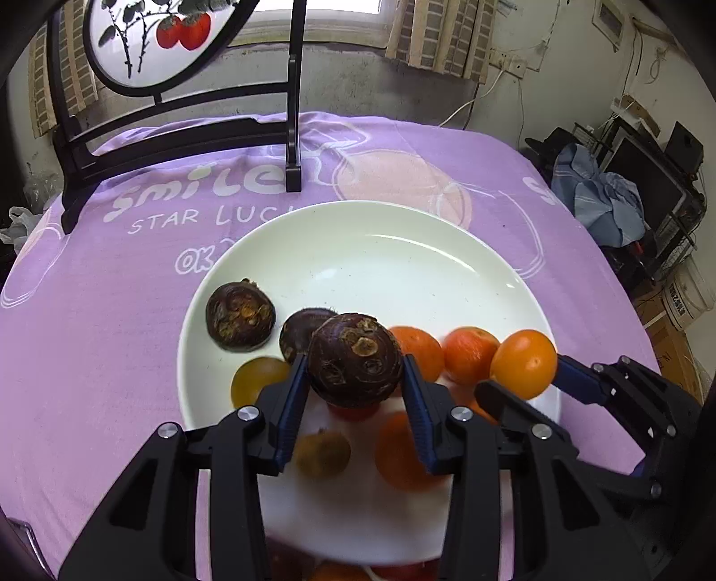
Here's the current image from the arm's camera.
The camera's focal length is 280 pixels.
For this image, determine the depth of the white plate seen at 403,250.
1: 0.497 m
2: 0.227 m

2

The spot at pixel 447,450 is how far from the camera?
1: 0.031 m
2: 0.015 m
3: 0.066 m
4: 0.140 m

3

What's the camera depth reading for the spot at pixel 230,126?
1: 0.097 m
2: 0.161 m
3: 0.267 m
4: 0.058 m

3

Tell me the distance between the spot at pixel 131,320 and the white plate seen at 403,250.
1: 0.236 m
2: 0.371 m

1

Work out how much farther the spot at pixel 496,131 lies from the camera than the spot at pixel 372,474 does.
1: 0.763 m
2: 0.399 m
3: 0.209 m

1

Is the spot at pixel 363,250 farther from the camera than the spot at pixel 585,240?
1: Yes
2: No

2

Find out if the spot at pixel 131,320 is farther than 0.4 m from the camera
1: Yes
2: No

2

